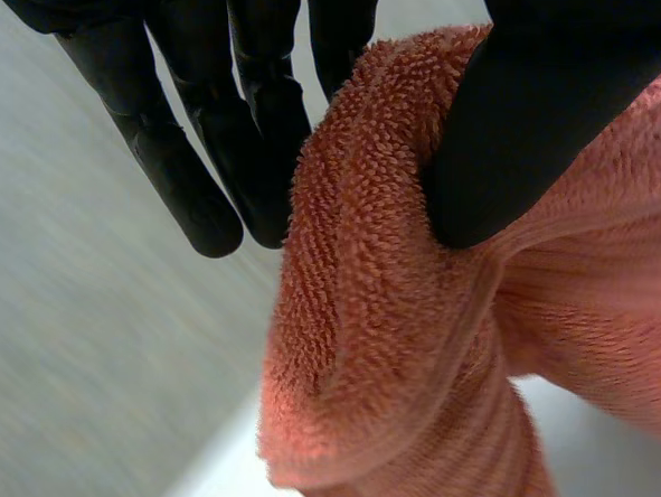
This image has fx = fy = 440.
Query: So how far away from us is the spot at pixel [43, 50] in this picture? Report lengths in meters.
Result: Roughly 0.510 meters from the viewpoint.
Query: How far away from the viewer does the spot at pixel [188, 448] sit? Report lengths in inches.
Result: It's roughly 23.1 inches from the lens.
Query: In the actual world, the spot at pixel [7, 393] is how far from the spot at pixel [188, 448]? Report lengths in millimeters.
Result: About 226 millimeters.
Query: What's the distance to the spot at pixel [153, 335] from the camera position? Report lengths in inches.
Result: It's roughly 22.3 inches from the lens.
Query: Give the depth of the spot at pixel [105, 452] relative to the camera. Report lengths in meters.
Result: Its depth is about 0.546 meters.
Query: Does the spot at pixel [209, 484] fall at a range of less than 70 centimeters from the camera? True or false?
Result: true
